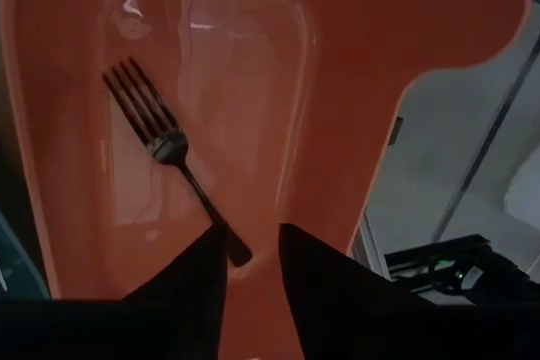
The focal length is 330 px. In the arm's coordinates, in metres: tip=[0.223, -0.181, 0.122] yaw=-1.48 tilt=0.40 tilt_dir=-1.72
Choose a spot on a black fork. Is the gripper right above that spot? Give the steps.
Black fork: at (173, 159)
Spot straight below the gripper: (168, 133)
Error right in the image ≈ 0.003 m
Error up in the image ≈ -0.020 m
Image right, in the arm's axes = (cos(yaw), sin(yaw)) = (cos(-1.48), sin(-1.48)) = (0.091, -0.996)
Image up, in the arm's axes = (-sin(yaw), cos(yaw)) = (0.996, 0.091)
Move = error right * image right + error up * image up = 0.003 * (0.091, -0.996) + (-0.020) * (0.996, 0.091) = (-0.020, -0.005) m
Target = tip + move = (0.223, -0.181) + (-0.020, -0.005) = (0.203, -0.186) m
Length of the move = sqrt((-0.020)^2 + (-0.005)^2) = 0.021 m
Lined up (within 0.02 m)? 0.021 >= 0.02, so no
